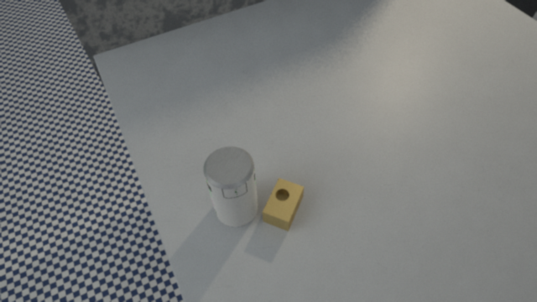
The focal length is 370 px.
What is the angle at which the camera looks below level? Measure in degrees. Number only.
54
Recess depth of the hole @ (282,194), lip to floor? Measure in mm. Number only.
16
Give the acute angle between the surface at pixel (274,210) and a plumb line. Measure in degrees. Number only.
89
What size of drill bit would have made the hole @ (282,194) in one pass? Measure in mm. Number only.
21
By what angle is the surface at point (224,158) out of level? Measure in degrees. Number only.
0
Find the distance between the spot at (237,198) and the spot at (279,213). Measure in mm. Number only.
81
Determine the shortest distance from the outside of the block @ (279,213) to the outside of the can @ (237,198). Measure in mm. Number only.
13
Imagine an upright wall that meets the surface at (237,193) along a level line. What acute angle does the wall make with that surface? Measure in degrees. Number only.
0
